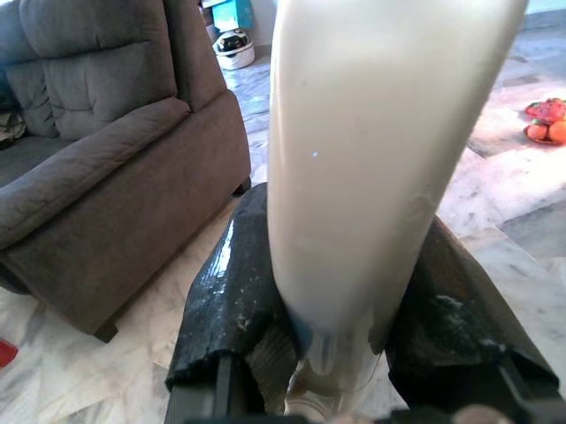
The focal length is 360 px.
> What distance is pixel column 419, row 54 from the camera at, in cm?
around 6.3 centimetres
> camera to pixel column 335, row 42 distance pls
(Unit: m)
around 0.062 metres
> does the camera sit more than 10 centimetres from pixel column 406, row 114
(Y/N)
N
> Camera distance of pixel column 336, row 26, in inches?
around 2.3 inches
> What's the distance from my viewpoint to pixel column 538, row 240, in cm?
around 100.2 centimetres
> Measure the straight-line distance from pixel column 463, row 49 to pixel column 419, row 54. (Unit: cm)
around 0.8 centimetres
